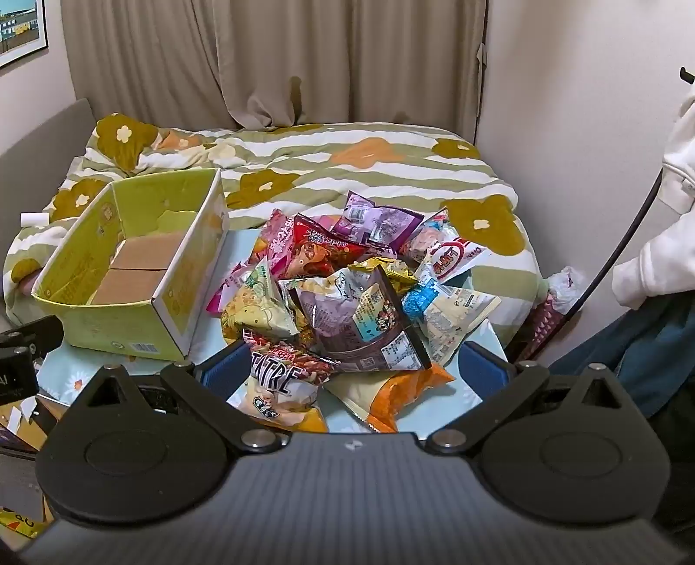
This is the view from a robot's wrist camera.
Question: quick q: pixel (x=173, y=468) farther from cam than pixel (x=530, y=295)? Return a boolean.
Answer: False

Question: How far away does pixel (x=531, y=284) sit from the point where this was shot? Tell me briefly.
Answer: Maybe 74.2 cm.

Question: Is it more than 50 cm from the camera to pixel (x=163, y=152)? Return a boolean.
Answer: True

